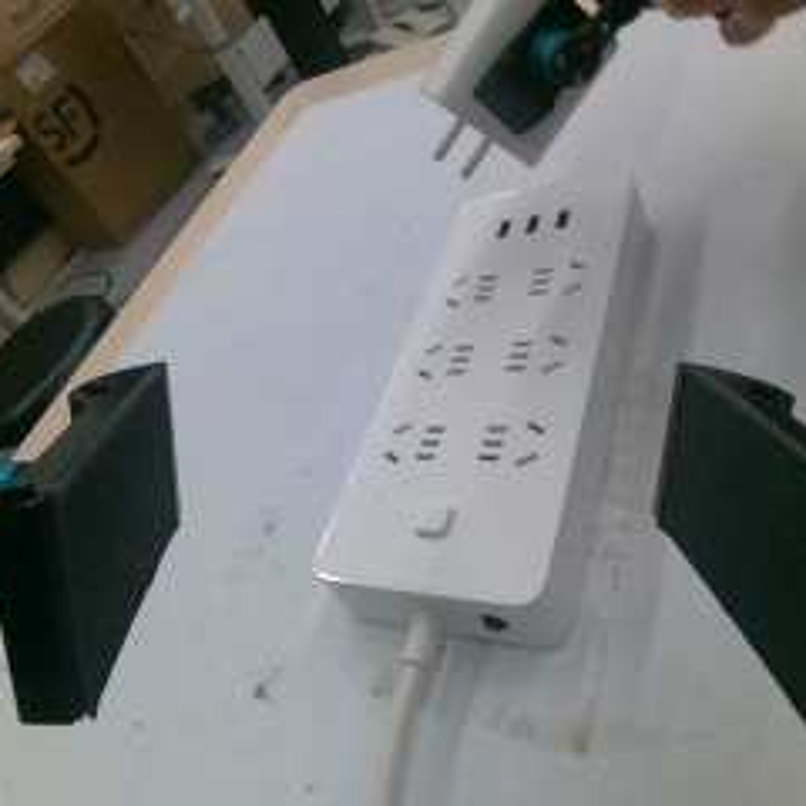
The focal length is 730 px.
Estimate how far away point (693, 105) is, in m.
0.390
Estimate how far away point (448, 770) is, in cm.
22.4
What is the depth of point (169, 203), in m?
2.774
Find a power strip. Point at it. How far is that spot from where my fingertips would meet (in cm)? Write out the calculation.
Where the fingertips would meet: pixel (415, 451), depth ≈ 11.4 cm
Power strip: pixel (465, 518), depth ≈ 24.5 cm
Ahead = object depth - fingertip depth = 24.5 - 11.4 = 13.1 cm
Right of the fingertips ≈ 2.8 cm
Down from the fingertips ≈ 3.1 cm
Total distance = √(ahead² + right² + down²) = √(13.1² + 2.8² + 3.1²) = 13.7 cm
